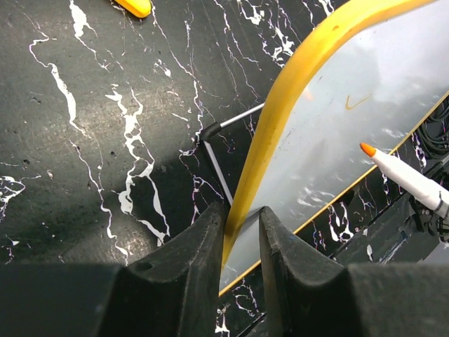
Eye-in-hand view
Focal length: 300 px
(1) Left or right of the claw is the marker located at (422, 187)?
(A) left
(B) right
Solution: B
